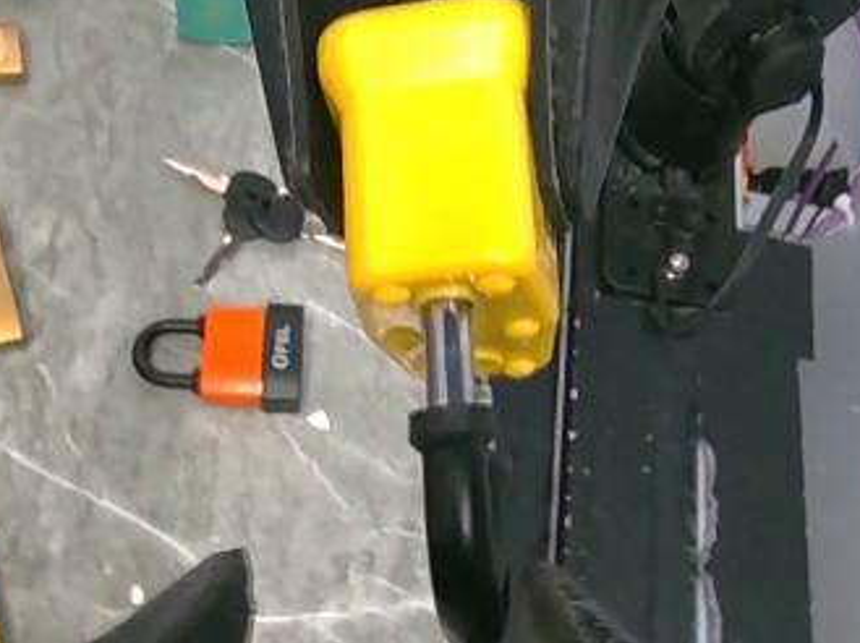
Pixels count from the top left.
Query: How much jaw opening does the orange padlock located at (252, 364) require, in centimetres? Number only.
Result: 4
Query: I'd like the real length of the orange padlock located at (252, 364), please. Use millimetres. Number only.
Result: 74
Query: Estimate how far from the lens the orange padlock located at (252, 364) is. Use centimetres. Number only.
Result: 43
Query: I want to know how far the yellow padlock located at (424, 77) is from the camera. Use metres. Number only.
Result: 0.12
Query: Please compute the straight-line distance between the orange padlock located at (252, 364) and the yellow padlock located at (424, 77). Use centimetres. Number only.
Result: 31
